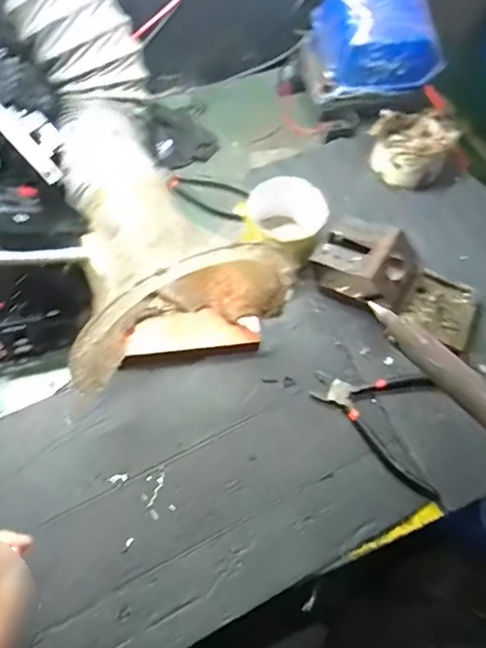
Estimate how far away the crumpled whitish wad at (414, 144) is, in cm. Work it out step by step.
Endpoints: (368, 132), (461, 132)
Real span ≈ 11.2 cm
Apparent span = 461 - 368 = 93 px
Focal length ≈ 550 px
Depth = focal length · real span / apparent span = 550 · 11.2 / 93 = 66.2 cm
